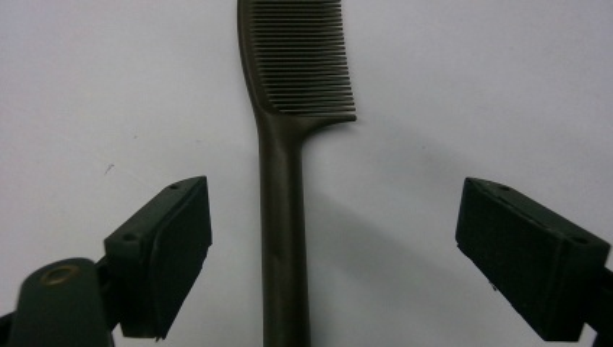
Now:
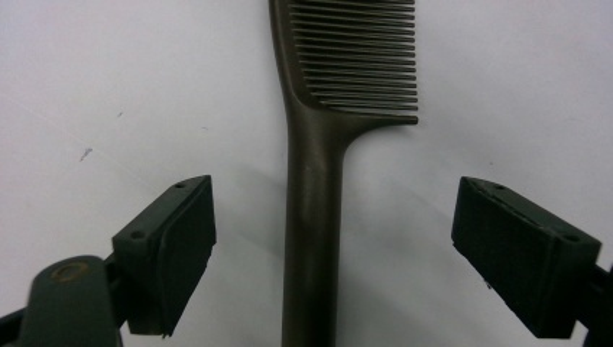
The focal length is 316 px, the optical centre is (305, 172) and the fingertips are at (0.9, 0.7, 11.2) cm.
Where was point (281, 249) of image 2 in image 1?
[259, 246]
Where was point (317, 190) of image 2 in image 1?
[282, 182]
